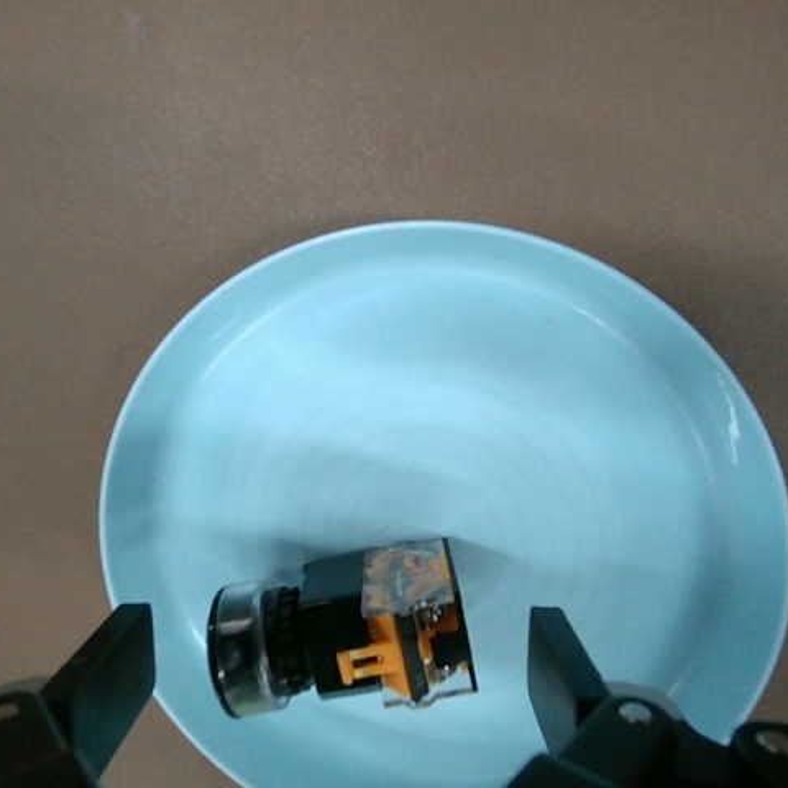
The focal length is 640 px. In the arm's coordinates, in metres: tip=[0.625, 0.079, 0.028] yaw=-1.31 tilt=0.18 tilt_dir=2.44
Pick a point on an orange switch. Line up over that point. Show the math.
Orange switch: pixel (378, 629)
Going straight down, the gripper lands at: (341, 641)
Gap right in the picture ~ 0.010 m
Gap up in the picture ~ 0.008 m
Picture right, in the arm's axes = (cos(yaw), sin(yaw)) = (cos(-1.31), sin(-1.31)) = (0.258, -0.966)
Picture up, in the arm's axes = (-sin(yaw), cos(yaw)) = (0.966, 0.258)
Move = gap right * picture right + gap up * picture up = 0.010 * (0.258, -0.966) + 0.008 * (0.966, 0.258) = (0.010, -0.008) m
Goal = tip + move = (0.625, 0.079) + (0.010, -0.008) = (0.635, 0.071) m
Length of the move = sqrt(0.010**2 + (-0.008)**2) = 0.013 m
Lined up to begin with (within 0.02 m)? 0.013 < 0.02, so yes
